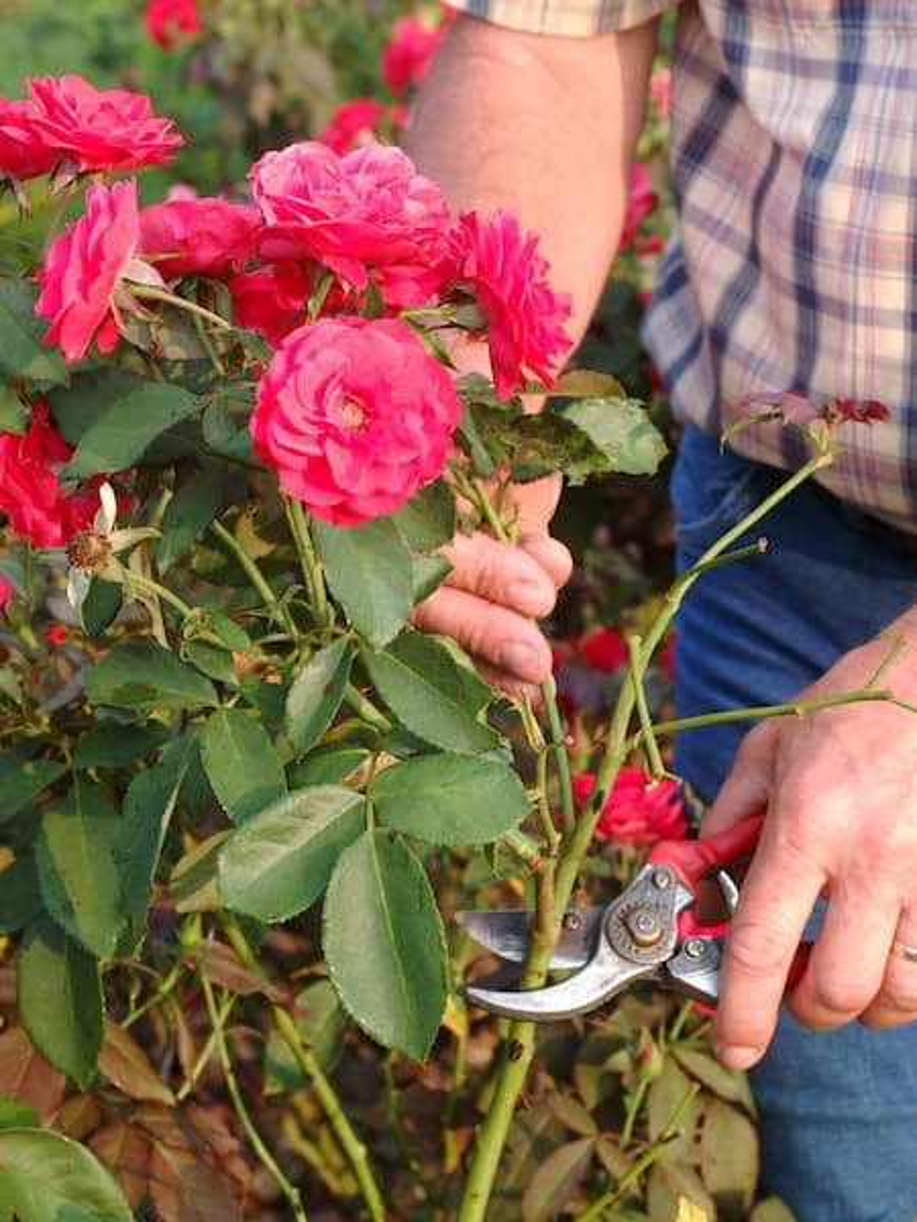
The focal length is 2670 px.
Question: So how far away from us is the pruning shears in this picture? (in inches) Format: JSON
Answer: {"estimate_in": 39.8}

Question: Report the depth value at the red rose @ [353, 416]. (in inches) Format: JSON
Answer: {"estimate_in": 33.2}

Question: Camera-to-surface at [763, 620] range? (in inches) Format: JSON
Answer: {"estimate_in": 51.8}

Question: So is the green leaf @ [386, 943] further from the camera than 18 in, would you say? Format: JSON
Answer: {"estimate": true}

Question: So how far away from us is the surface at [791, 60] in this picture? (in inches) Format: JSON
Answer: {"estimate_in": 46.7}

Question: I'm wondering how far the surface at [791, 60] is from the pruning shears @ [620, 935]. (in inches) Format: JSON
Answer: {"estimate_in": 16.4}

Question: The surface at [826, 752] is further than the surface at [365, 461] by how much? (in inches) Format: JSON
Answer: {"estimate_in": 5.9}

